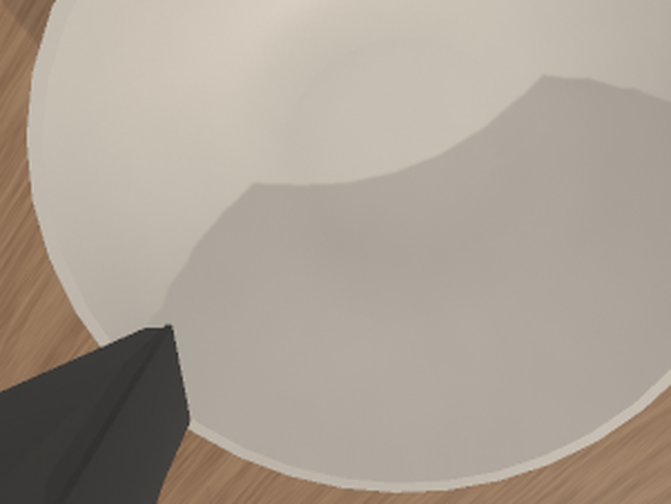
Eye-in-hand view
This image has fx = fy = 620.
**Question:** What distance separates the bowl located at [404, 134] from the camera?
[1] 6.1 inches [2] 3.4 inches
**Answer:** [1] 6.1 inches

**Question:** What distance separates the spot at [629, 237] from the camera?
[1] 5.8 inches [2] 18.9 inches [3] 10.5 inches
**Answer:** [1] 5.8 inches

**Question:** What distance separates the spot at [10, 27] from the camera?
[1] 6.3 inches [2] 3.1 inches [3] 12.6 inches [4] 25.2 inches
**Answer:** [1] 6.3 inches

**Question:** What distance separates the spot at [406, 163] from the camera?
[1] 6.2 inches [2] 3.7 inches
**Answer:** [1] 6.2 inches

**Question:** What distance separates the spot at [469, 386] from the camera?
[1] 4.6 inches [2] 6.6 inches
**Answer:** [2] 6.6 inches

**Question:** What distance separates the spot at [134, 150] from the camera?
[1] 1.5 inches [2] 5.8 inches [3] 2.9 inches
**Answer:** [2] 5.8 inches

